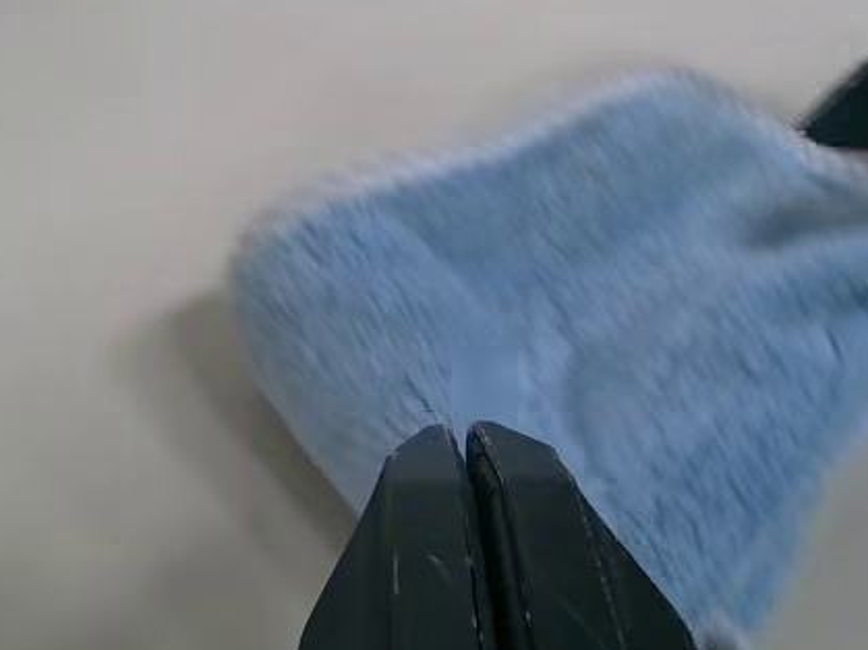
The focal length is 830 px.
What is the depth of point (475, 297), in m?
0.172
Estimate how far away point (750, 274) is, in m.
0.186
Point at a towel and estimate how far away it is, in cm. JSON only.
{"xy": [645, 280], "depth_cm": 18.7}
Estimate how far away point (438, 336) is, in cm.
15.5
